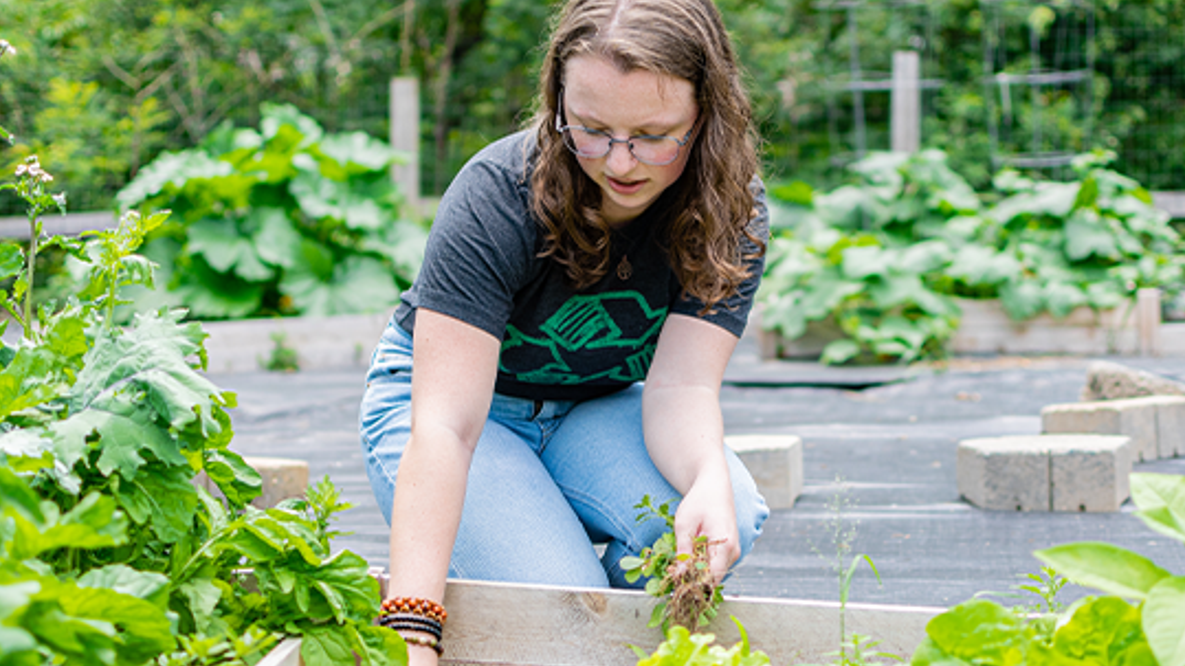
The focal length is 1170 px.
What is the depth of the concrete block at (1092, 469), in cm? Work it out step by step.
Edges: (1049, 469), (1132, 469)
Real size ~ 21.3 cm
Apparent size = 1132 - 1049 = 83 px
Distance = focal length * real size / apparent size = 1170 * 21.3 / 83 = 300.3 cm
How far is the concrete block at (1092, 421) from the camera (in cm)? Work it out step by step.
Edges: (1041, 432), (1157, 425)
Real size ~ 34.3 cm
Apparent size = sqrt((1157 - 1041)**2 + (432 - 425)**2) = 116 px
Distance = focal length * real size / apparent size = 1170 * 34.3 / 116 = 346.0 cm
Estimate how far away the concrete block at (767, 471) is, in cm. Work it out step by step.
Edges: (725, 442), (801, 442)
Real size ~ 20.6 cm
Apparent size = 801 - 725 = 76 px
Distance = focal length * real size / apparent size = 1170 * 20.6 / 76 = 317.1 cm
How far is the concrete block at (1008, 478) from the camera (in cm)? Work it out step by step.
Edges: (956, 473), (1049, 473)
Real size ~ 24.1 cm
Apparent size = 1049 - 956 = 93 px
Distance = focal length * real size / apparent size = 1170 * 24.1 / 93 = 303.2 cm
